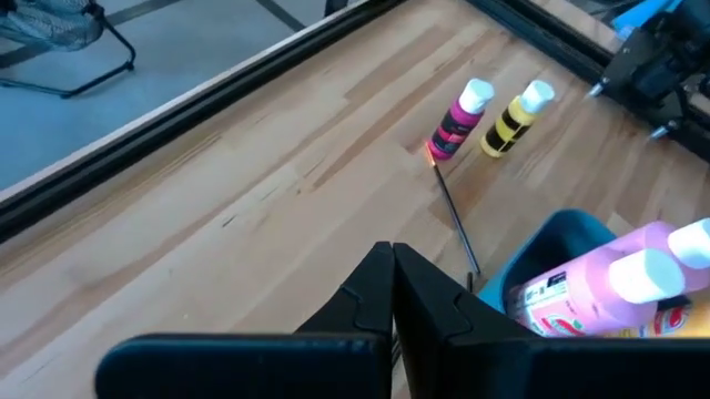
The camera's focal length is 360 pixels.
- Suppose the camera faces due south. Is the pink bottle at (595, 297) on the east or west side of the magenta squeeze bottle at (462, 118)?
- West.
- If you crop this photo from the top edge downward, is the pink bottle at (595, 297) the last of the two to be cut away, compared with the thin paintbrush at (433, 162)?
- Yes.
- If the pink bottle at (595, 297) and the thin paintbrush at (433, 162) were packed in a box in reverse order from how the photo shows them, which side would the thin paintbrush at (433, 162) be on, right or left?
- Right.
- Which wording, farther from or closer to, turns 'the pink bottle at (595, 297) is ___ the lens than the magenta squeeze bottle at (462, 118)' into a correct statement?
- Closer to.
